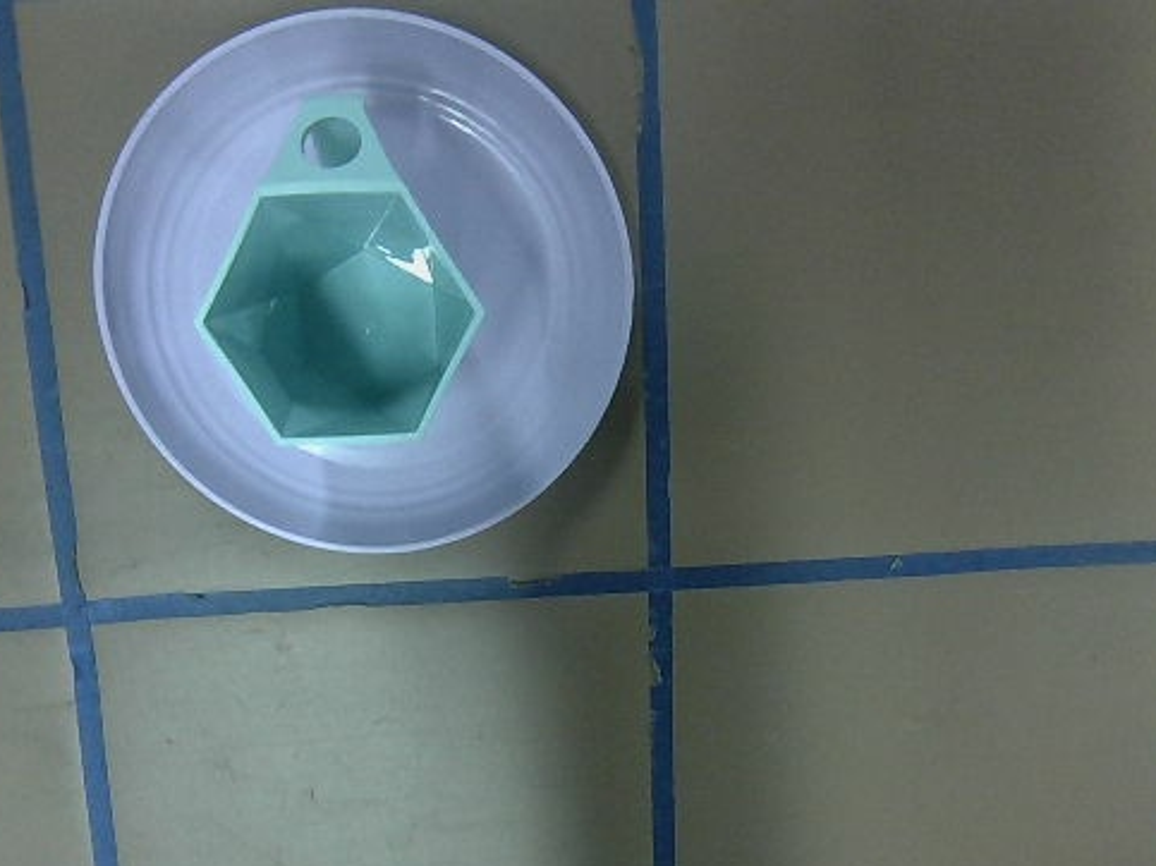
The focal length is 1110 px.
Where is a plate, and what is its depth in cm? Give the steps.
Position in the image: (503, 173)
Opposite edges: (94, 281), (633, 281)
Size in the image = 633 - 94 = 539 px
Physical size ≈ 20.2 cm
Distance from the camera = focal length · physical size / size in the image = 1110 · 20.2 / 539 = 41.6 cm
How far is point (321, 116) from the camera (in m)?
0.356
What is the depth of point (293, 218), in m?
0.358
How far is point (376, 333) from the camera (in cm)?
44.1
